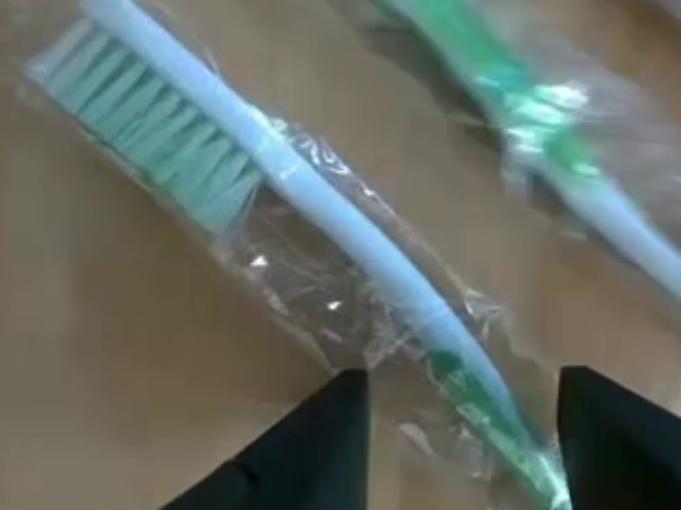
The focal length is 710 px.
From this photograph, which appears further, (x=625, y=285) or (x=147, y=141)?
(x=625, y=285)

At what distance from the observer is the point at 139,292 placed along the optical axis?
103mm

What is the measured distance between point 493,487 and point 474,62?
2.70 inches

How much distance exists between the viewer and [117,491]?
0.351ft

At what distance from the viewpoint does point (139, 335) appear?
104 mm

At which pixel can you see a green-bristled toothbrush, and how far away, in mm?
(329, 226), 103 mm

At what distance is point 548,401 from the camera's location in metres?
0.116

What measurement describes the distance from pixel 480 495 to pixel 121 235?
0.070m

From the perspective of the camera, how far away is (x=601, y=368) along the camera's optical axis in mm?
117

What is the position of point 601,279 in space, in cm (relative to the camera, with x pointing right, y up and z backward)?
(4.4, -0.4, -11.5)

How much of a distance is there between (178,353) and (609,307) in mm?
70

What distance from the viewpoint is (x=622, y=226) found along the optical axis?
0.110 meters

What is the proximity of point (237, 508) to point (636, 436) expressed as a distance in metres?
0.044

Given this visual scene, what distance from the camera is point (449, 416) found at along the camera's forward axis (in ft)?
0.371

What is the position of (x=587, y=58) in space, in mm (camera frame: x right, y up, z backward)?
(38, 30, -107)

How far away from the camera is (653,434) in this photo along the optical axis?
2.99 inches
